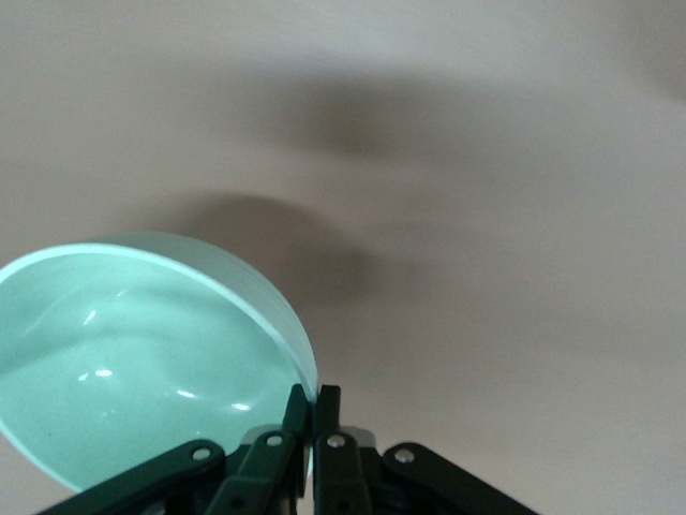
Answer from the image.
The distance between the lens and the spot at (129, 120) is 8.5 in.
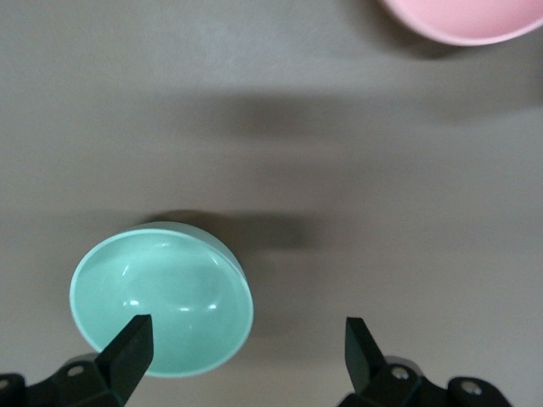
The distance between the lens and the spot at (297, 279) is 11.9 in.
